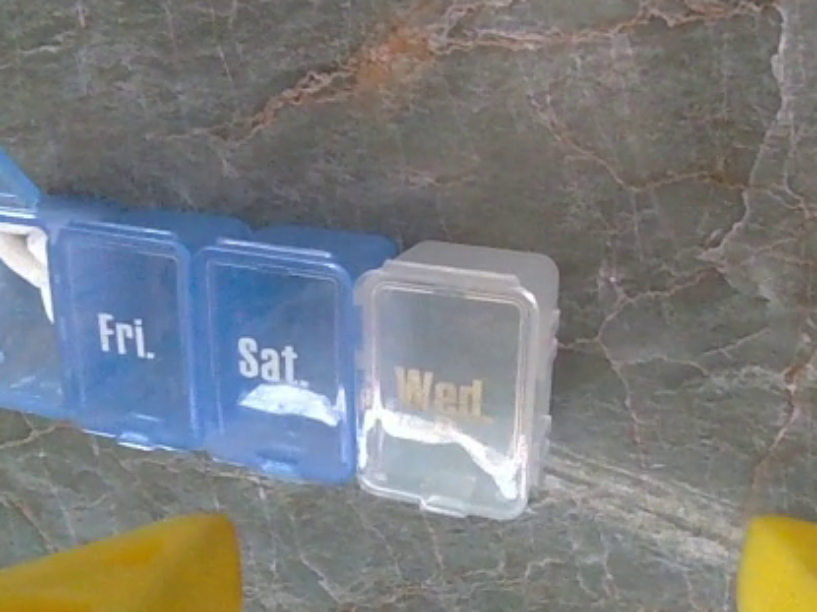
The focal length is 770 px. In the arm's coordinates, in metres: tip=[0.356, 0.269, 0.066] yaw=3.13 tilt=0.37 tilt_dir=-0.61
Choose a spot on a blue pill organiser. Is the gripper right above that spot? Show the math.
Blue pill organiser: at (172, 329)
Spot straight below the gripper: (545, 449)
Offset right in the image ≈ -0.062 m
Offset up in the image ≈ 0.014 m
Image right, in the arm's axes = (cos(yaw), sin(yaw)) = (cos(3.13), sin(3.13)) = (-1.000, 0.012)
Image up, in the arm's axes = (-sin(yaw), cos(yaw)) = (-0.012, -1.000)
Move = offset right · image right + offset up · image up = -0.062 · (-1.000, 0.012) + 0.014 · (-0.012, -1.000) = (0.062, -0.015) m
New position = tip + move = (0.356, 0.269) + (0.062, -0.015) = (0.418, 0.254) m
Length of the move = √(0.062² + (-0.015)²) = 0.064 m
Lined up (within 0.02 m)? 0.064 ≥ 0.02, so no
